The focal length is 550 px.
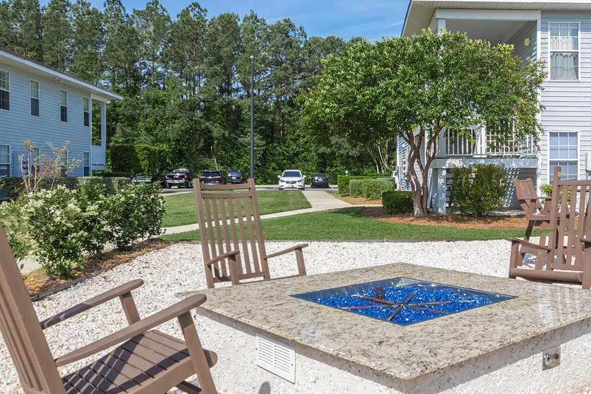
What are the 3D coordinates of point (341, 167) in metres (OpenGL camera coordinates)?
(3.43, 2.11, -37.82)

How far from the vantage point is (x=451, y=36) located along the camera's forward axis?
1236 cm

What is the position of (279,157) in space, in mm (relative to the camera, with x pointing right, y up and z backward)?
(-953, 3206, -43913)

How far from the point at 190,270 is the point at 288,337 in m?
4.81

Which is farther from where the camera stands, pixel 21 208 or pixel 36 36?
pixel 36 36

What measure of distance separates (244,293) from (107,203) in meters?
4.71

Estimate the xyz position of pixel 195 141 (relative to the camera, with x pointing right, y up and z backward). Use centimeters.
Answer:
(-697, 414, -4191)

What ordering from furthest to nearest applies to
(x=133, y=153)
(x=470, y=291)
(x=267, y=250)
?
(x=133, y=153), (x=267, y=250), (x=470, y=291)

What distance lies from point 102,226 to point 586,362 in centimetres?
600

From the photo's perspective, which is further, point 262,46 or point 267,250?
point 262,46

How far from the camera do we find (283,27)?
49.1m

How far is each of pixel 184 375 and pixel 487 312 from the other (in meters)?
1.73

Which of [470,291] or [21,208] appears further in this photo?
[21,208]

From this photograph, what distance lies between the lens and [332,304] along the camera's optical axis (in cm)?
345

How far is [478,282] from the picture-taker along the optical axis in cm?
397

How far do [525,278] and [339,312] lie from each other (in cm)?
207

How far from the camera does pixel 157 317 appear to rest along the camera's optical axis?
2231 millimetres

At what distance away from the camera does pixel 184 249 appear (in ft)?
30.1

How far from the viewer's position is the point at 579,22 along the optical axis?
44.5 ft

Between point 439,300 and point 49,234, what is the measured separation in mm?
4925

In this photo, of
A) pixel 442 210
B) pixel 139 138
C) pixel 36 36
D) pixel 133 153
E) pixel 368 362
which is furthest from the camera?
pixel 36 36

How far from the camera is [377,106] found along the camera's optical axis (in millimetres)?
12291

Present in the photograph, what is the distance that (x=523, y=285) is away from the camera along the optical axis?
3.78 meters
